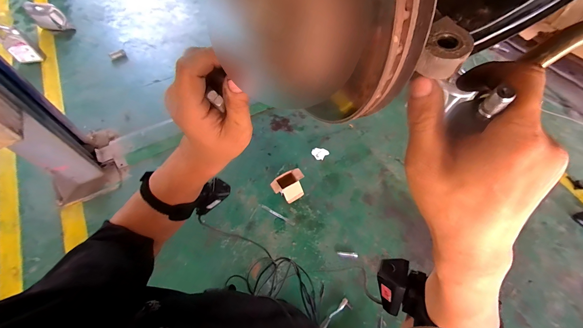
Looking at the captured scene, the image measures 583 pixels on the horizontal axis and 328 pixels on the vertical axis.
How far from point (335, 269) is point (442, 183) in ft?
4.599

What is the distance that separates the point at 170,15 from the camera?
2158 millimetres

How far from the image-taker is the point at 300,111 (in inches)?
78.32

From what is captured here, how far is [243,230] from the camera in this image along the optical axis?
59.58 inches

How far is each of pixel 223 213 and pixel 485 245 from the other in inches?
59.54

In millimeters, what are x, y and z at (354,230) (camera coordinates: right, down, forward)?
(395, 415, 1577)

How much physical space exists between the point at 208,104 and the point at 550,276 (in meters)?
2.273

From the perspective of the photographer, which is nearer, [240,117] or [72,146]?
[240,117]

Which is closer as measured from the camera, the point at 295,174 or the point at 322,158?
the point at 295,174

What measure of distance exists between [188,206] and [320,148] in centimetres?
147.4

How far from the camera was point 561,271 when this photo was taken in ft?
5.054

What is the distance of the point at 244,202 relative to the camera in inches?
62.85

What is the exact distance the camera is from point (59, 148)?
1.375 metres

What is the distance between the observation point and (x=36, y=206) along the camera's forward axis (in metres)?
1.425

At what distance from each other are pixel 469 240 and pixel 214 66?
0.230 meters

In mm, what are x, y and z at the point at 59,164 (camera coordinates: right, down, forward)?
(-1319, 3, 1425)

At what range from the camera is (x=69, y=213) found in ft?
4.644

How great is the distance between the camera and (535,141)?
14.4cm

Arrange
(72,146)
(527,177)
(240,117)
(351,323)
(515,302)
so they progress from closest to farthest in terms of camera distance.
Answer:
(527,177)
(240,117)
(351,323)
(72,146)
(515,302)

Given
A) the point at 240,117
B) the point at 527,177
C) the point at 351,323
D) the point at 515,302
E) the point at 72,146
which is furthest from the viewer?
the point at 515,302

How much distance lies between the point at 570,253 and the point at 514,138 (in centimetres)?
225.4

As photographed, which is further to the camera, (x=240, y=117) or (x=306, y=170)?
(x=306, y=170)

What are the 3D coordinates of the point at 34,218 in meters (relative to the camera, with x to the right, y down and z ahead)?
(-1.477, 0.314, 1.441)
